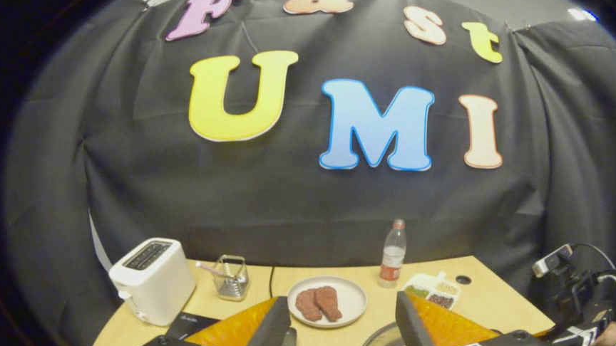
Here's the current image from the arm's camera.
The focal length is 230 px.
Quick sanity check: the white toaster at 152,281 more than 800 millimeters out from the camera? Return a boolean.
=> false
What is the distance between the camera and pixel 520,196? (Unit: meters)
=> around 0.640 meters
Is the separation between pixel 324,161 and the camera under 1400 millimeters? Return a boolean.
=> true
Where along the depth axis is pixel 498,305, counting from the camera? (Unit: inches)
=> around 13.8 inches
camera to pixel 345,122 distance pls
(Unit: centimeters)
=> around 64.1 centimeters
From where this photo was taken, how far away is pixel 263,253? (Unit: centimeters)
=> around 71.7 centimeters
